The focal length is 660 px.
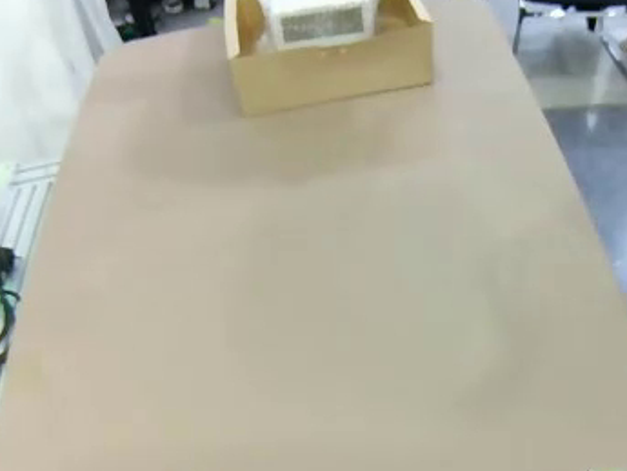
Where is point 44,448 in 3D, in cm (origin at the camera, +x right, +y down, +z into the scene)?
(-24.4, 18.1, 53.6)

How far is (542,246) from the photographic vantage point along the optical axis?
1.994ft

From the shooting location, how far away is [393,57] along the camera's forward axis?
0.77 m

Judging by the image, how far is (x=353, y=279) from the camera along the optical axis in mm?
614

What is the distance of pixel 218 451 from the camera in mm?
511

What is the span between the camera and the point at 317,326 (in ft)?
1.91

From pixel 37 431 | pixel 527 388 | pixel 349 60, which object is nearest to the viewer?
pixel 527 388

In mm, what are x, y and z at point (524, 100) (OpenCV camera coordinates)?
(251, -167, 765)

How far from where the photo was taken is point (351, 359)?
1.815ft

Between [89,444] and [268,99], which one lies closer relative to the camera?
[89,444]

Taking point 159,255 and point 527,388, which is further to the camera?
point 159,255

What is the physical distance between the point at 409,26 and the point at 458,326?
441 mm

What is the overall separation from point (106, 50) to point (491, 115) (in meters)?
1.88

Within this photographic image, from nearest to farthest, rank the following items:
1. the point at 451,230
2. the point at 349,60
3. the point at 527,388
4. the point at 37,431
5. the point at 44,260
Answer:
the point at 527,388 < the point at 37,431 < the point at 451,230 < the point at 44,260 < the point at 349,60

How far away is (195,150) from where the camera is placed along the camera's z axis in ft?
2.57

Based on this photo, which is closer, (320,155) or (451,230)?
(451,230)

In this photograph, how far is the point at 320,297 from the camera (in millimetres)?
604

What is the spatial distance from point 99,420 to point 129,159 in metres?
0.35

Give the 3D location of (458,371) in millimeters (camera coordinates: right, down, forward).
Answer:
(119, 112, 529)

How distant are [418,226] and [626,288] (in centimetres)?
124.2

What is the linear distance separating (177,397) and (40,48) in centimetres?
167.2

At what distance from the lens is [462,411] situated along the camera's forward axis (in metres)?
0.50

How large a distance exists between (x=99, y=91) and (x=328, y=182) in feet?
1.36
